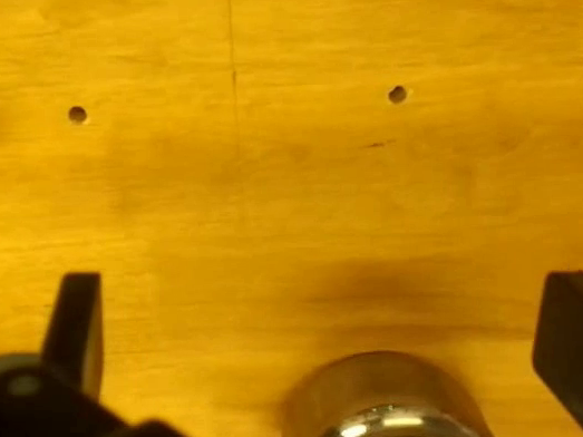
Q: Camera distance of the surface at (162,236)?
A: approx. 434 millimetres
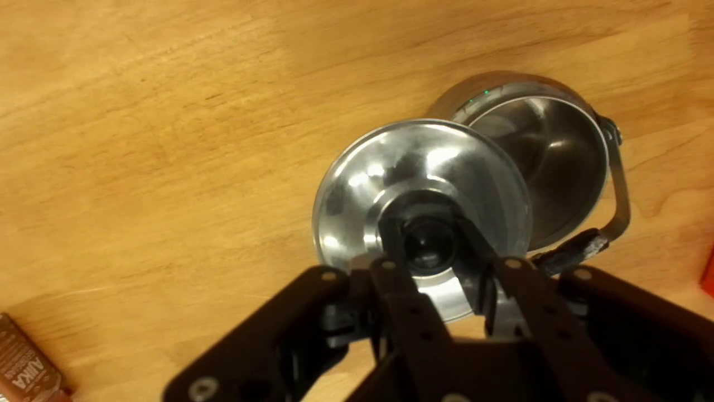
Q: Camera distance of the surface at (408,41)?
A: approx. 277 millimetres
